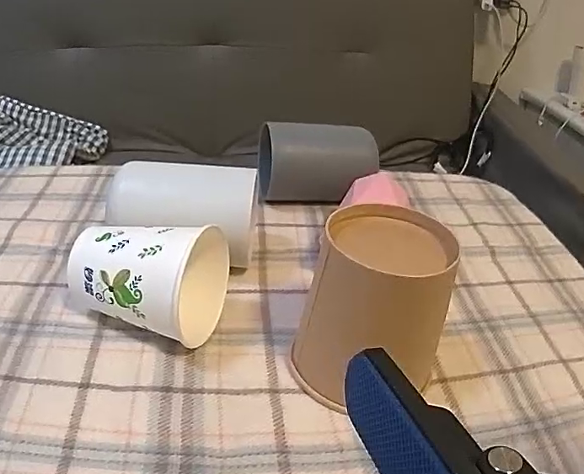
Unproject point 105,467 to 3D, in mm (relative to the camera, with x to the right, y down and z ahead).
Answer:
(-81, 110, 215)

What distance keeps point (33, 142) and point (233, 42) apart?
46.0cm

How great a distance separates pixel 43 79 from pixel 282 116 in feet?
1.70

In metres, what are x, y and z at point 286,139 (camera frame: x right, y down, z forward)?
(-0.003, -0.083, 0.439)

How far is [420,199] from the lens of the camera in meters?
0.51

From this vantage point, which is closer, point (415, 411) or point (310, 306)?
point (415, 411)

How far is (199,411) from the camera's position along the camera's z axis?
0.26m

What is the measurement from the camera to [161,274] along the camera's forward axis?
265 mm

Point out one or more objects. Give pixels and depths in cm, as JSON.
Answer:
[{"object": "plain white cup", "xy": [181, 205], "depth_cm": 33.4}, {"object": "brown paper cup", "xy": [375, 300], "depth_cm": 23.9}, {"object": "grey cup", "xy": [320, 161], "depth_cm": 44.4}, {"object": "pink cup", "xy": [375, 190], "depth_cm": 38.0}, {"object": "grey sofa", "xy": [213, 51], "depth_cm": 100.2}, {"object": "plaid-covered table", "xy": [163, 439], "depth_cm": 23.8}]

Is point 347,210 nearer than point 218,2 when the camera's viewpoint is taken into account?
Yes

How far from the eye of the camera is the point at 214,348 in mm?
301

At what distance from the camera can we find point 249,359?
297 mm

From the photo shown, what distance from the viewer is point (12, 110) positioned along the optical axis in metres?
0.95

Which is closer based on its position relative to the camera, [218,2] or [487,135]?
[218,2]

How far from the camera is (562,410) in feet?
0.92

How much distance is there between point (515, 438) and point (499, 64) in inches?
45.37

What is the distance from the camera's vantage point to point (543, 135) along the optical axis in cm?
95.2

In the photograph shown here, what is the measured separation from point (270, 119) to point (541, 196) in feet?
1.87
